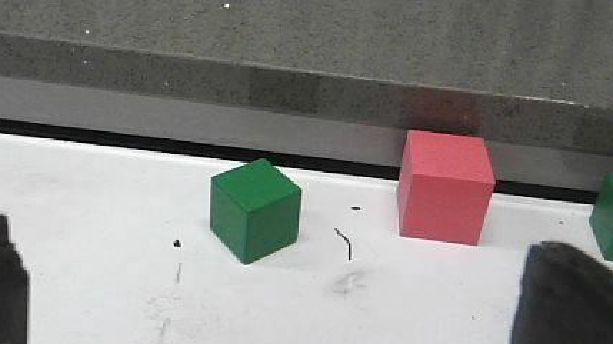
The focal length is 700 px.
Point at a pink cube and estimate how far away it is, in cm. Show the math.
Location: (447, 180)
Opposite edges: (440, 238), (452, 135)
Apparent size = √((452 − 440)² + (238 − 135)²) = 104 px
True size ≈ 8.1 cm
Depth = focal length × true size ÷ apparent size = 700 × 8.1 ÷ 104 = 54.5 cm
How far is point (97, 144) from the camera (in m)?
0.61
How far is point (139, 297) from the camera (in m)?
0.47
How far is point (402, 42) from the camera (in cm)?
62.0
